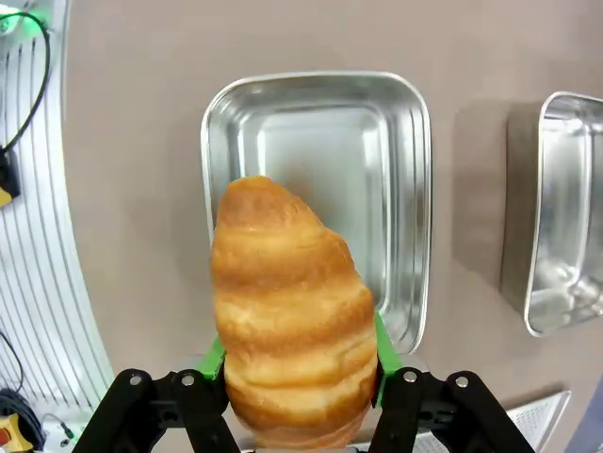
Is point column 445, row 412 further away from the camera than point column 376, row 114?
Answer:
No
please estimate depth for the croissant at column 289, row 316
(Unit: cm)
Answer:
9.2
Please report the distance between the lens and point column 383, row 45. (Unit: cm)
Answer:
21.6
What depth does the camera see point column 386, row 134 at? (Unit: cm)
Answer:
22.3
